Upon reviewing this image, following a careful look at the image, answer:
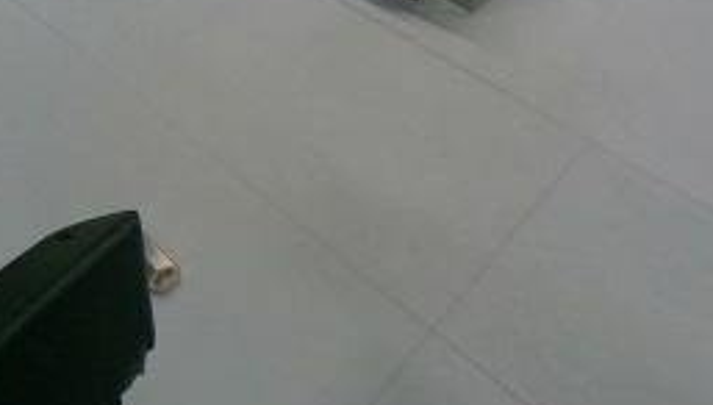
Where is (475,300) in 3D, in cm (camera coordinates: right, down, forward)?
(4.0, 3.3, 20.0)

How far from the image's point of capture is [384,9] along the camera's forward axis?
26.8 centimetres

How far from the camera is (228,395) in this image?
198mm

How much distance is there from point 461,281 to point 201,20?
173 mm

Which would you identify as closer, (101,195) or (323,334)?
(323,334)

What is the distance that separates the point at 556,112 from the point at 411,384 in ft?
0.38

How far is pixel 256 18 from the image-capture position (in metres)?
0.28

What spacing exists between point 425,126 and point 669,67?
99 millimetres

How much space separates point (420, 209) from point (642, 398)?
9.5cm

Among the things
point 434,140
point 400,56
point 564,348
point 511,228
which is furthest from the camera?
point 400,56

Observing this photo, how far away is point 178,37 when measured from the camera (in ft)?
0.92

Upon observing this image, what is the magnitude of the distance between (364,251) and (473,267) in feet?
0.13

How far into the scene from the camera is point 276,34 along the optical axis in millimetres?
271

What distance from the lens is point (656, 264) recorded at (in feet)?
0.64

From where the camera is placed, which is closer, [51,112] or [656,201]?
[656,201]

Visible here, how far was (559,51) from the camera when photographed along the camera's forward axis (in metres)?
0.24

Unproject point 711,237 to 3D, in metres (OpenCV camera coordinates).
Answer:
(0.120, 0.012, 0.197)

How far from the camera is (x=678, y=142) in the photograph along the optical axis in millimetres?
214

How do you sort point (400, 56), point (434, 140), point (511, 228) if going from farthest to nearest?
point (400, 56) > point (434, 140) > point (511, 228)

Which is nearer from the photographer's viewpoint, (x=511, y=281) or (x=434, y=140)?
(x=511, y=281)

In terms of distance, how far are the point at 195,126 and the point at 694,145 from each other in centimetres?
19.4

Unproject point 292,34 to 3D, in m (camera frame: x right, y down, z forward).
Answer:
(-0.028, -0.074, 0.269)

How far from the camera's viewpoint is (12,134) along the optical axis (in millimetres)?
267
